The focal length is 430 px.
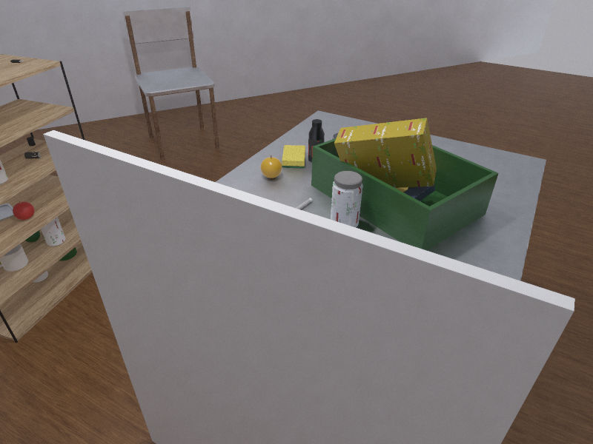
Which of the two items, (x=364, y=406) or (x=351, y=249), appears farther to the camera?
(x=364, y=406)

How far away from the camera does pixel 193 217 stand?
663 millimetres

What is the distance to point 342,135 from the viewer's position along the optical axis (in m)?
1.051

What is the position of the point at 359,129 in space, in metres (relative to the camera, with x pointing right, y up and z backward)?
(0.152, 0.224, -1.042)

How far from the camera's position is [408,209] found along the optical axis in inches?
37.48

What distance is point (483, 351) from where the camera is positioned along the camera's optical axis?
0.513m

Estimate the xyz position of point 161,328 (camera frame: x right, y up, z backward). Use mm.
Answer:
(-284, -226, -915)

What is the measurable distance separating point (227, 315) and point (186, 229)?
17.7cm

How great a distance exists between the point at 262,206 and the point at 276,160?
2.159 feet

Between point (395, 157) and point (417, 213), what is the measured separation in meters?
0.157

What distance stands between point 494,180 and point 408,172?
0.210 m

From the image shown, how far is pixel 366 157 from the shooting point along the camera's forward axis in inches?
40.91

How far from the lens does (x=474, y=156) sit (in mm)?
1368

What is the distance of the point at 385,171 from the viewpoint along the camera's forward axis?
1052mm

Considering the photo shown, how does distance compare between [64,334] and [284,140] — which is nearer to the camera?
[284,140]

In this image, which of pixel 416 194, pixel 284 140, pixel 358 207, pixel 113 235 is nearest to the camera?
pixel 113 235

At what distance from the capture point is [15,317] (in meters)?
1.747

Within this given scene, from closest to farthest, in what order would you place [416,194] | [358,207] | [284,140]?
1. [358,207]
2. [416,194]
3. [284,140]

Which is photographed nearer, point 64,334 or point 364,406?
point 364,406

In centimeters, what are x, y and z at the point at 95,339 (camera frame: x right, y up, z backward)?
(-77.9, -45.5, -167.8)

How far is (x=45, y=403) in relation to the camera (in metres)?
1.457

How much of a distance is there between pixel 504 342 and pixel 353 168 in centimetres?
62.4

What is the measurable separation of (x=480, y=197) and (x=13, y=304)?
183.4 cm
